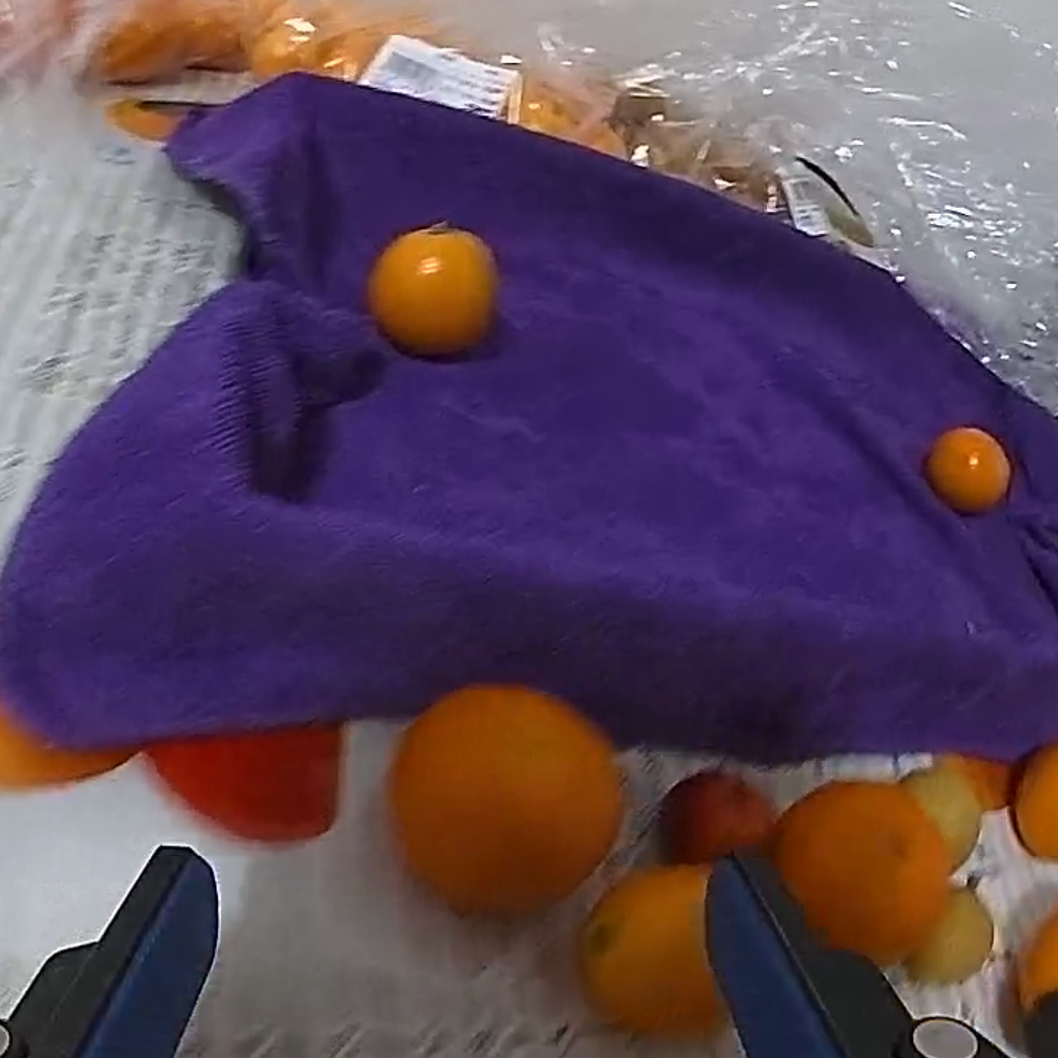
Taking the large orange located at [507, 793] as reference, the purple towel located at [669, 509] appears on the right side in the photo.
In terms of distance from the viewer, the purple towel located at [669, 509] is, compared with the large orange located at [507, 793], farther.
For the purple towel located at [669, 509] versus the large orange located at [507, 793] in the camera frame, the vertical direction is up.
